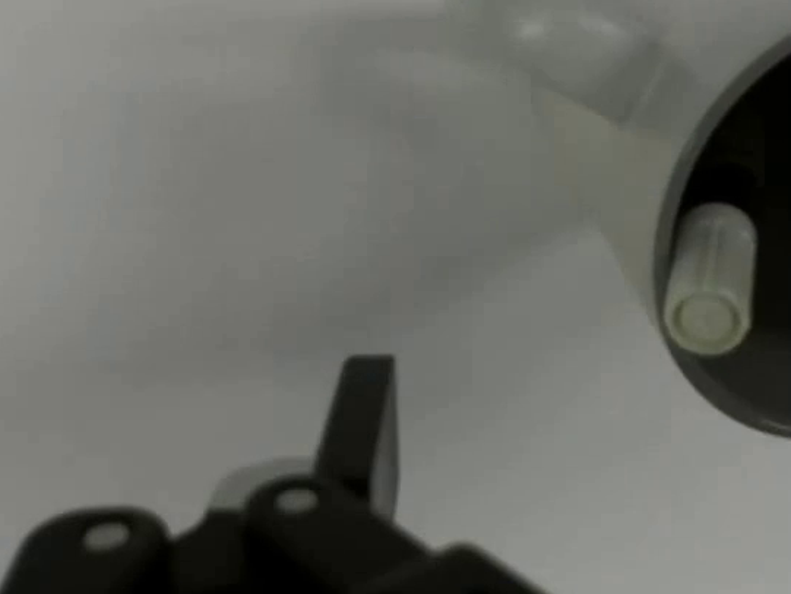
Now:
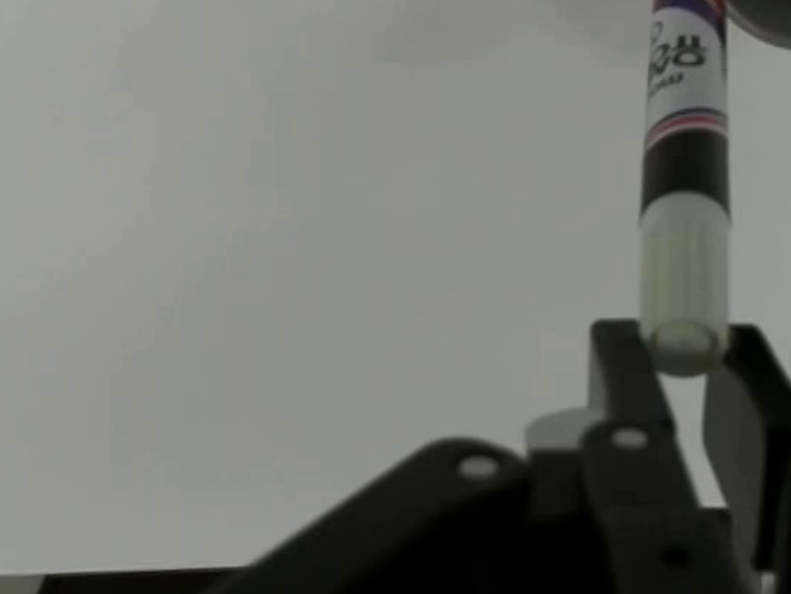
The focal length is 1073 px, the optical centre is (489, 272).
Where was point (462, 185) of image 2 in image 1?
hidden
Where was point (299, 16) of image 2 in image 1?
[41, 337]
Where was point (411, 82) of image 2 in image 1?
[217, 407]
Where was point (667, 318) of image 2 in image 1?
moved
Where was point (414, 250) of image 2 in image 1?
out of view
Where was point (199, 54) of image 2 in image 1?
out of view
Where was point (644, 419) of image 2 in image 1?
on the gripper
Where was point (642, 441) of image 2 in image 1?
on the gripper
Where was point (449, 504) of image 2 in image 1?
on the gripper
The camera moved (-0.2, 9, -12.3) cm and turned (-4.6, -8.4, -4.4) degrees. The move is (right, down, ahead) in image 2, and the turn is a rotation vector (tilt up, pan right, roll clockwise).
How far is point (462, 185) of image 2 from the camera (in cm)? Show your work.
In image 1: hidden, so can't triangulate
Estimated depth ≈ 47.6 cm
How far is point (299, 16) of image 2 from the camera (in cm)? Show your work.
In image 1: (41, 337)
Lens distortion: small
Corrected for the turn = (41, 337) rotated by (4.6, 8.4, 4.4) degrees = (216, 223)
Parallax in y = 223 - 16 = 207 px
Pixels from centre = 223 - 272 = -49 px
Depth = (focal length · move down - pixels from centre · move ahead) / parallax = (1073 · 9 - (-49) · (-12.3)) / 207 = (9657 - 602.7) / 207 = 9054.3 / 207 = 43.7 cm
